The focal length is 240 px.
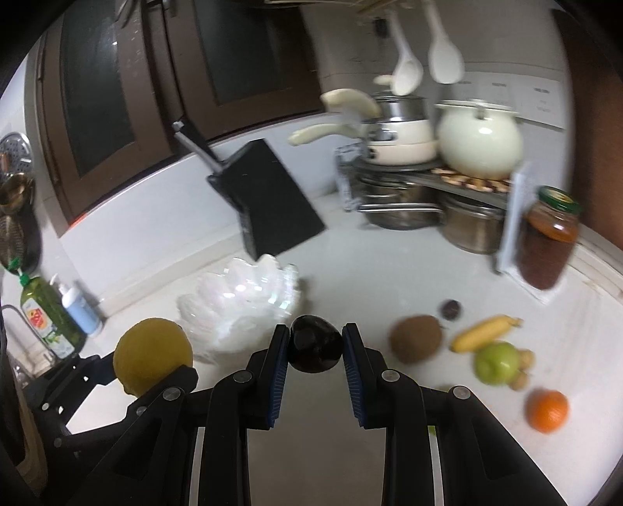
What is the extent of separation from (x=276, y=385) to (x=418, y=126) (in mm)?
465

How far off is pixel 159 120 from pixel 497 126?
61.8 centimetres

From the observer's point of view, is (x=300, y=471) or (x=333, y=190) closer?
(x=300, y=471)

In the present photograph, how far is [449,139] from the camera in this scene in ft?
0.990

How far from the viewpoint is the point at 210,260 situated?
1.726 feet

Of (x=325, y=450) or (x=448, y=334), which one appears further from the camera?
(x=448, y=334)

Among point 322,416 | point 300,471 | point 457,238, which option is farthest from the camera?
point 457,238

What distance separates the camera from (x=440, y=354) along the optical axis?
239 millimetres

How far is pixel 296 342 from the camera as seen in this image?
0.109m

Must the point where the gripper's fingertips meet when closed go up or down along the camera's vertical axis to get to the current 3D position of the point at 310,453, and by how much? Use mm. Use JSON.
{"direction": "down", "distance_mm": 145}

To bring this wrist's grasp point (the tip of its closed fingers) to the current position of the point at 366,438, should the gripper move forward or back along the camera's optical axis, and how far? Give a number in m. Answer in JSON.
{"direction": "forward", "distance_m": 0.056}

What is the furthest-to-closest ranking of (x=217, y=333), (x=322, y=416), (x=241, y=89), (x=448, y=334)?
(x=241, y=89) > (x=217, y=333) > (x=448, y=334) > (x=322, y=416)

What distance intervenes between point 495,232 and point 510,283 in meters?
0.092

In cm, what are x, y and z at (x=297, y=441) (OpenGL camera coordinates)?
(-1.8, -17.6, -19.5)

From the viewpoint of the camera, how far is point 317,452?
7.17 inches

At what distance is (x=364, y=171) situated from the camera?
0.454m

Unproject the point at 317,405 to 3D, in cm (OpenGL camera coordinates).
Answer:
(0.2, -14.8, -22.6)

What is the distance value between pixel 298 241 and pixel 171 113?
16.90 inches

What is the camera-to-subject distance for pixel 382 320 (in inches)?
11.96

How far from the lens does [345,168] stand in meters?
0.500

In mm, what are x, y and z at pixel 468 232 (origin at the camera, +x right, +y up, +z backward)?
(263, 59, -348)

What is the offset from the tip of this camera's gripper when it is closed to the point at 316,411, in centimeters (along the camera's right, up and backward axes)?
(0.0, -11.5, -9.2)

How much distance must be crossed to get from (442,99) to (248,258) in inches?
22.55

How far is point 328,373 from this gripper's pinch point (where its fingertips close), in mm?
154

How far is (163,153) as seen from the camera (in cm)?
39.5

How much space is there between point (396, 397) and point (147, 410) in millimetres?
82
